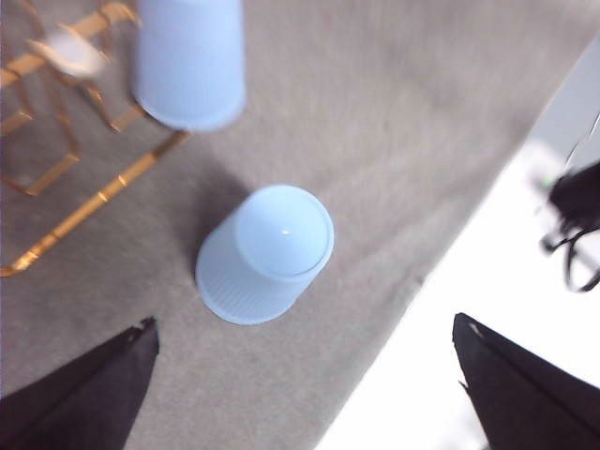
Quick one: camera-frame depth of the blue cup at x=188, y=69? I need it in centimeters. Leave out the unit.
28.4
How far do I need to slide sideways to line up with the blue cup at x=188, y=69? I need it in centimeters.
7.9 left
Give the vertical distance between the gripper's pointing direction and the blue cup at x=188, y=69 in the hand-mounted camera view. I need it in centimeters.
6.9 up
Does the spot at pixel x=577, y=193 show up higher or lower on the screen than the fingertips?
higher
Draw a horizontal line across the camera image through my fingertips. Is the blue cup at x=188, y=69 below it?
no
